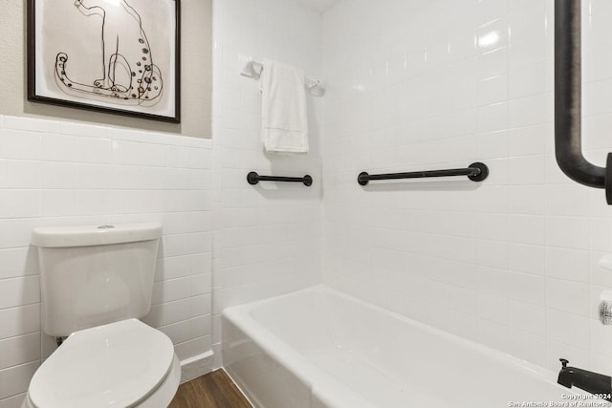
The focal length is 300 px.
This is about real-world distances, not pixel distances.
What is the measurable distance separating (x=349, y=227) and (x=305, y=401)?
100cm

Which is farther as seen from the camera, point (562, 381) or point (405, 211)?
point (405, 211)

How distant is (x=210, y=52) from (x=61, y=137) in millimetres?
806

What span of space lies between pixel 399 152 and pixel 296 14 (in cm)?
111

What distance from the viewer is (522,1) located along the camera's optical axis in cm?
112

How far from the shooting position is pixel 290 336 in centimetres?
169

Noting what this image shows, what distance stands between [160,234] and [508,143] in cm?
145

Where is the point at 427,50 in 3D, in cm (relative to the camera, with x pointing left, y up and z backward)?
(-57, 72, -142)

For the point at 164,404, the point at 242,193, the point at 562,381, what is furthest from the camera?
the point at 242,193

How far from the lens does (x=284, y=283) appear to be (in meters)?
1.87

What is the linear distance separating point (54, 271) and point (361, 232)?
4.58 feet

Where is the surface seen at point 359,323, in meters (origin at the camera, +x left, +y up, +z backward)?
(-0.29, -0.66, -1.68)

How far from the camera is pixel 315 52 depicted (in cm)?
198

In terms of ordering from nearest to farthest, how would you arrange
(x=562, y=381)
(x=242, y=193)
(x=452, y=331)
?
(x=562, y=381)
(x=452, y=331)
(x=242, y=193)

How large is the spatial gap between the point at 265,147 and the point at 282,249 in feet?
2.05

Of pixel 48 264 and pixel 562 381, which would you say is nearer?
pixel 562 381

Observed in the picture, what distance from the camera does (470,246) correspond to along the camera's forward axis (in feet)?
4.20

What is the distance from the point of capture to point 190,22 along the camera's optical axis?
1524 mm

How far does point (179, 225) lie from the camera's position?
1.50 metres

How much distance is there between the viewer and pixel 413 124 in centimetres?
148

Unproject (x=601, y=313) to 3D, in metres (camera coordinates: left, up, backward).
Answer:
(-0.51, -0.19, -0.53)

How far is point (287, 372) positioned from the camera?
111cm
